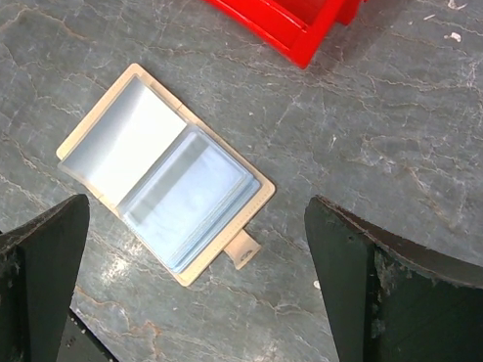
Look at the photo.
Distance from the fingertips to the card holder at pixel [164, 177]: 0.16 metres.
